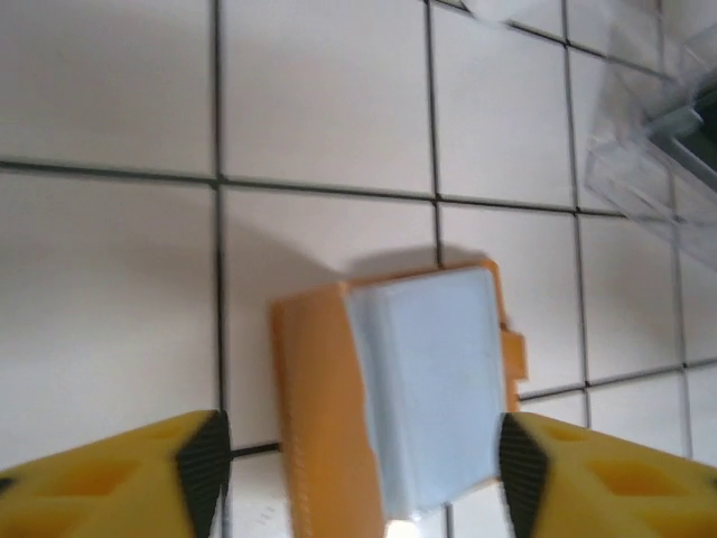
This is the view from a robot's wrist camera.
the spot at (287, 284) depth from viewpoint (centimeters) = 17
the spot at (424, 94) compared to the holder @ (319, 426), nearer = holder @ (319, 426)
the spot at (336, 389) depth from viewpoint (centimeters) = 16
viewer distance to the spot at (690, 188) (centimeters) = 26
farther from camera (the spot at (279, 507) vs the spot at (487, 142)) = spot at (487, 142)
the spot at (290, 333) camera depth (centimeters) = 16
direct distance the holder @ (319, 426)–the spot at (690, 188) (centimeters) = 26
